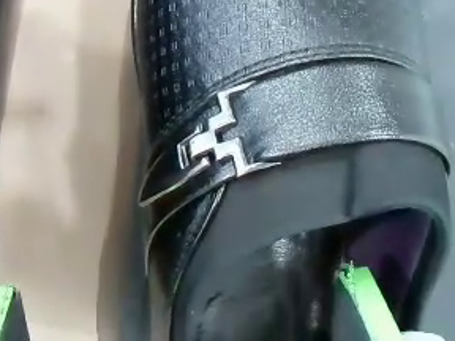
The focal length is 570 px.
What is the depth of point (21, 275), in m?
0.282
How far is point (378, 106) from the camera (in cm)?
13.6
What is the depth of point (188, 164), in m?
0.144
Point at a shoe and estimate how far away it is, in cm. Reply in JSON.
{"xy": [297, 161], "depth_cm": 13.1}
